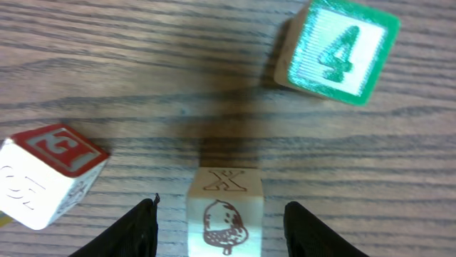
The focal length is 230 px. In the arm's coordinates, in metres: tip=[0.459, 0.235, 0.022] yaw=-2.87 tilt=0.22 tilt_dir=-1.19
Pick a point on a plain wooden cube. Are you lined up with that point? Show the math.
Plain wooden cube: at (225, 200)
Where the gripper would land: (225, 212)
Gap right in the picture ≈ 0.001 m
Gap up in the picture ≈ 0.010 m
Picture right, in the arm's axes = (cos(yaw), sin(yaw)) = (cos(-2.87), sin(-2.87)) = (-0.963, -0.268)
Picture up, in the arm's axes = (-sin(yaw), cos(yaw)) = (0.268, -0.963)
Move = gap right × picture right + gap up × picture up = 0.001 × (-0.963, -0.268) + 0.010 × (0.268, -0.963) = (0.002, -0.010) m
Target = tip + move = (0.459, 0.235) + (0.002, -0.010) = (0.461, 0.225) m
Distance to move = √(0.002² + (-0.010)²) = 0.010 m
Lined up (within 0.02 m)? 0.010 < 0.02, so yes
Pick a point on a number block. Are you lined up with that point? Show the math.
Number block: at (340, 36)
Where the gripper would land: (225, 212)
Gap right in the picture ≈ 0.037 m
Gap up in the picture ≈ 0.067 m
Picture right, in the arm's axes = (cos(yaw), sin(yaw)) = (cos(-2.87), sin(-2.87)) = (-0.963, -0.268)
Picture up, in the arm's axes = (-sin(yaw), cos(yaw)) = (0.268, -0.963)
Move = gap right × picture right + gap up × picture up = 0.037 × (-0.963, -0.268) + 0.067 × (0.268, -0.963) = (-0.018, -0.074) m
Target = tip + move = (0.459, 0.235) + (-0.018, -0.074) = (0.441, 0.161) m
Distance to move = √((-0.018)² + (-0.074)²) = 0.076 m
Lined up (within 0.02 m)? 0.076 ≥ 0.02, so no
